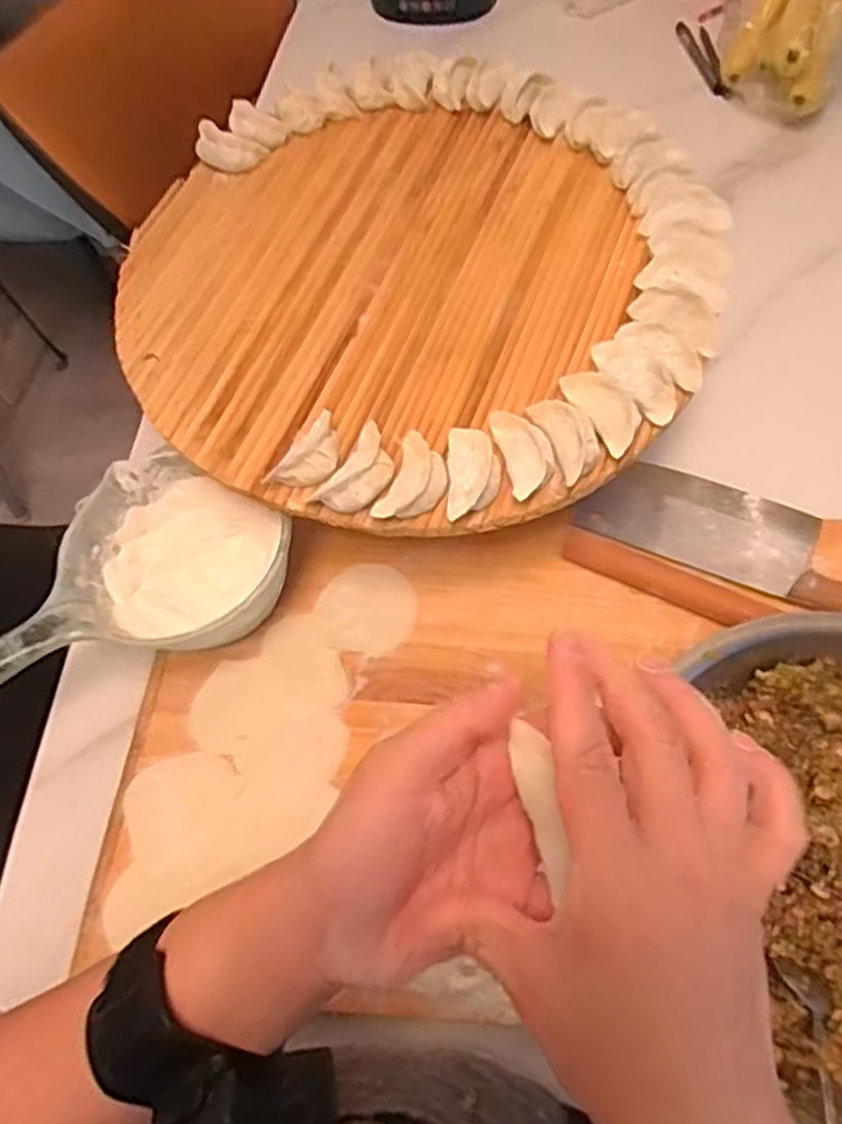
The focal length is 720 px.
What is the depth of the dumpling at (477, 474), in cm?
47.6
